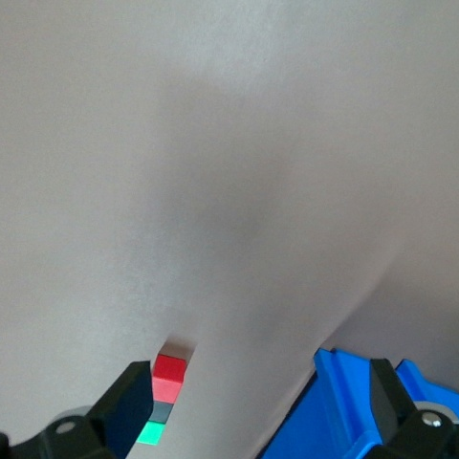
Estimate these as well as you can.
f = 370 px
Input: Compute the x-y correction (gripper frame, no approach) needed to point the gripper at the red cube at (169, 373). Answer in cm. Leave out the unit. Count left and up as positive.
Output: 12, -13
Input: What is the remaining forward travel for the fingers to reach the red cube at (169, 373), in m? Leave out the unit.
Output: 0.24
